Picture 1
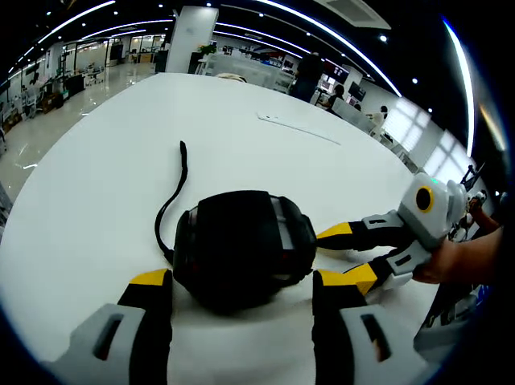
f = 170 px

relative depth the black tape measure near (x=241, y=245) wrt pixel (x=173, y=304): -1.1 in.
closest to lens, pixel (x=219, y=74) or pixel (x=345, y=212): Pixel (x=345, y=212).
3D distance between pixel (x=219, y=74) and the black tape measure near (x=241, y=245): 44.0 in.
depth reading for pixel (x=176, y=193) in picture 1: 6.3 in.
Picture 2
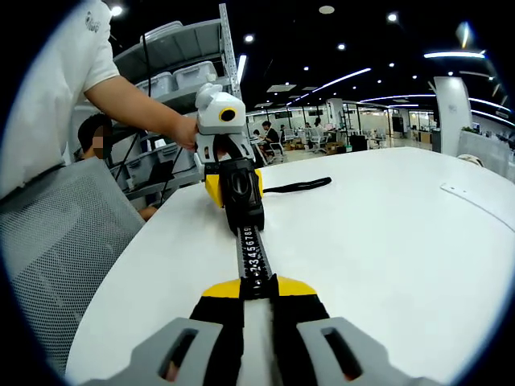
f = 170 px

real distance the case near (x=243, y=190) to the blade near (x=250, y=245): 2.6 in.
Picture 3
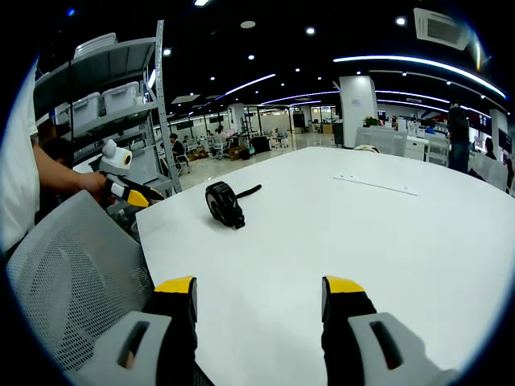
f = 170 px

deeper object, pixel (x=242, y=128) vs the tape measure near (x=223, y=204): Pixel (x=242, y=128).
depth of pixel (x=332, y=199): 15.8 in.
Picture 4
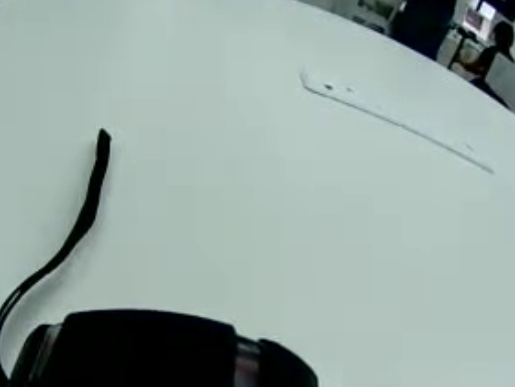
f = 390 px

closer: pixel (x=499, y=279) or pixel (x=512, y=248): Pixel (x=499, y=279).
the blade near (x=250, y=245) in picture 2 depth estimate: 6.3 in.
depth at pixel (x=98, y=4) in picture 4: 18.2 in.
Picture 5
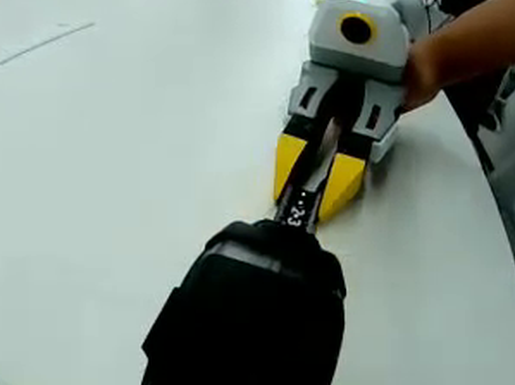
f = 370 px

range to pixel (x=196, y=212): 8.5 in.
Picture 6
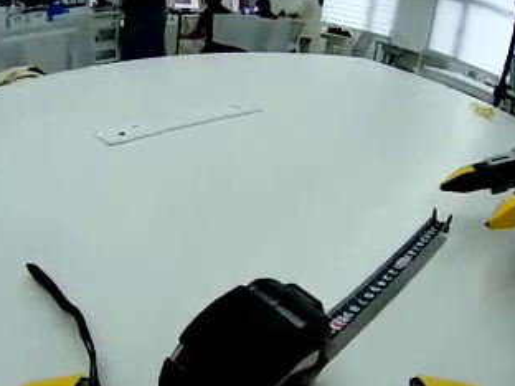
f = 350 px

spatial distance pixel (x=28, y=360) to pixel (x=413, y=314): 11.1 in.
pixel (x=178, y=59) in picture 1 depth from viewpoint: 128.4 in.
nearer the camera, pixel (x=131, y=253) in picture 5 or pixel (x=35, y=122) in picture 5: Pixel (x=131, y=253) in picture 5.
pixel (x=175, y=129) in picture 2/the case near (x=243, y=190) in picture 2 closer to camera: The case near (x=243, y=190) in picture 2.
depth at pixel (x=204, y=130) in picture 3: 221.6 in.
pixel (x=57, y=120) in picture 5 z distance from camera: 10.2 in.
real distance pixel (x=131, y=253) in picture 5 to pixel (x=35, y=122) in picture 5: 6.3 in.
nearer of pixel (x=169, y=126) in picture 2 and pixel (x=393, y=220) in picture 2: Pixel (x=393, y=220) in picture 2.
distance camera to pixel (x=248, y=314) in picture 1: 4.4 in.
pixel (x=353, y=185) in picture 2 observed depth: 11.2 in.
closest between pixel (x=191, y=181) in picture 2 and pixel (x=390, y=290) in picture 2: Pixel (x=390, y=290) in picture 2.
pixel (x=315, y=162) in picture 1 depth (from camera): 12.8 in.
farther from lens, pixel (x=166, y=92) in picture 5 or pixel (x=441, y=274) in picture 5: Pixel (x=166, y=92) in picture 5.
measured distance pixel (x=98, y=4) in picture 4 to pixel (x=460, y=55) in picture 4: 143.9 in.
